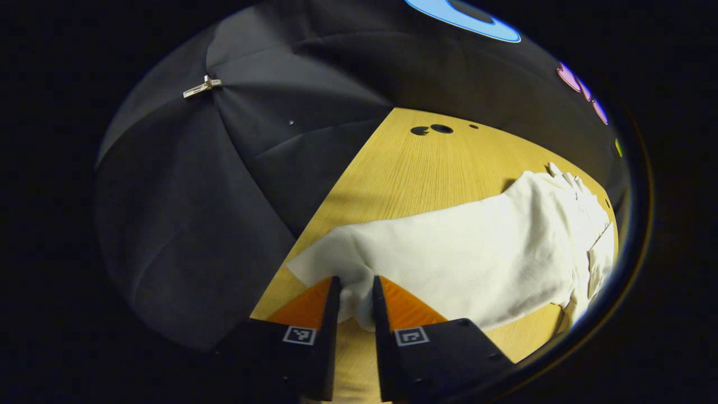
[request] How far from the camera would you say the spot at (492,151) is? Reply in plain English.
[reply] The depth is 29 centimetres.
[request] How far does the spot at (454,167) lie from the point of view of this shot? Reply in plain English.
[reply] It's about 26 centimetres away.
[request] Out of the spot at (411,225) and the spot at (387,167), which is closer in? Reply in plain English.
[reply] Going with the spot at (411,225).
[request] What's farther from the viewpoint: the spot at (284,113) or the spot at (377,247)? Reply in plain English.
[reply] Probably the spot at (284,113).
